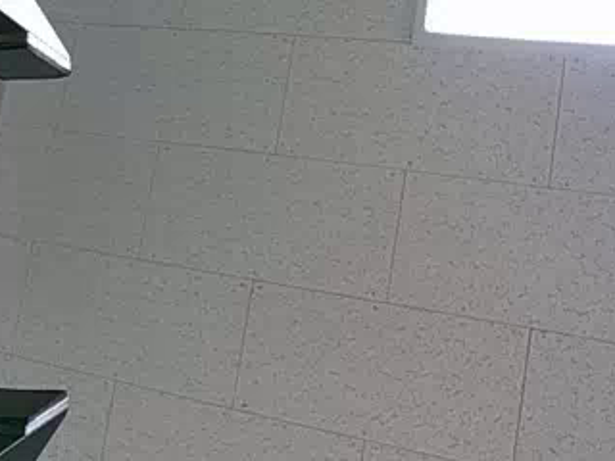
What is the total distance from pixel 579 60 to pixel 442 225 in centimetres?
45.2

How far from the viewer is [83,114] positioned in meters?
1.026

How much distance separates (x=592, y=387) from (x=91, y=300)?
43.62 inches

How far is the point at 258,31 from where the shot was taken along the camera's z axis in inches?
39.50

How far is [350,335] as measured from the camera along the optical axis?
2.991 feet

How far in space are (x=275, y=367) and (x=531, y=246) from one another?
23.61 inches

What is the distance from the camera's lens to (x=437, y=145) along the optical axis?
937 millimetres

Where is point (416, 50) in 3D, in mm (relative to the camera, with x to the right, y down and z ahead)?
(243, -407, 962)

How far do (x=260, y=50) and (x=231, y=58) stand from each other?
7.3 cm

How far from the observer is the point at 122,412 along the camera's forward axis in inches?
36.87

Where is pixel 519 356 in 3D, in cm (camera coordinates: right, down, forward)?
(43.1, 25.8, 87.8)

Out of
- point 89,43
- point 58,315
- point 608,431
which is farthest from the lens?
point 89,43

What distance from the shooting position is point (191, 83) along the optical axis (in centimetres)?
100.6

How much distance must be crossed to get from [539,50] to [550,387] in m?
0.707

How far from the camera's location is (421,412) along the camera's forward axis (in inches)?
34.71

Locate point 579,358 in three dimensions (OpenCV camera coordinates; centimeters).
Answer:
(54.1, 25.6, 86.8)

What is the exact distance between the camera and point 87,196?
39.47 inches

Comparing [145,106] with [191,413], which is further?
[145,106]

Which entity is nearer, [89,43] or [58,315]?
[58,315]

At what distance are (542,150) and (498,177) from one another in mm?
105

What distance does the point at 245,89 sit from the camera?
0.991m

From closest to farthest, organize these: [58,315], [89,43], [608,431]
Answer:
[608,431] < [58,315] < [89,43]
